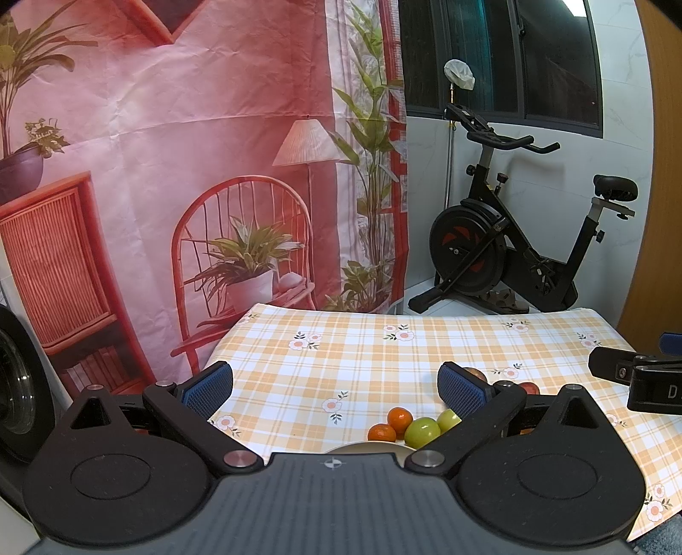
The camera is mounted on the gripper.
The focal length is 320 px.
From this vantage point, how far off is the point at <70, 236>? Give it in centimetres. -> 42.8 centimetres
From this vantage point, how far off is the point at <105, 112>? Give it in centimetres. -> 40.6 centimetres
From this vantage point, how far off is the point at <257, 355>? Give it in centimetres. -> 59.6 centimetres
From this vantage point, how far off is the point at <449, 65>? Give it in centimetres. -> 143.6 centimetres
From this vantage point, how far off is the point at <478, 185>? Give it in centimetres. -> 135.4 centimetres
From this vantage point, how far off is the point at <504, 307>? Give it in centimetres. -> 153.6 centimetres
